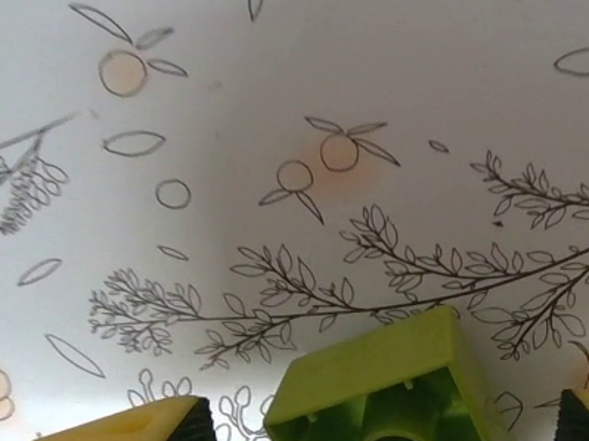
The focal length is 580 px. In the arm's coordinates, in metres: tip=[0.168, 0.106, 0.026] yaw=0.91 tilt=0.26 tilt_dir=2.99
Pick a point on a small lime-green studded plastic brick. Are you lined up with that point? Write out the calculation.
Small lime-green studded plastic brick: pixel (378, 391)
Spot straight below the gripper: (386, 419)
Offset right in the picture ~ -0.002 m
Offset up in the picture ~ 0.004 m
Picture right, in the arm's axes = (cos(yaw), sin(yaw)) = (cos(0.91), sin(0.91)) = (0.614, 0.790)
Picture up, in the arm's axes = (-sin(yaw), cos(yaw)) = (-0.790, 0.614)
Move = offset right * picture right + offset up * picture up = -0.002 * (0.614, 0.790) + 0.004 * (-0.790, 0.614) = (-0.004, 0.001) m
Goal = tip + move = (0.168, 0.106) + (-0.004, 0.001) = (0.164, 0.107) m
Length of the move = sqrt((-0.004)**2 + 0.001**2) = 0.004 m
Lined up (within 0.02 m)? 0.004 < 0.02, so yes
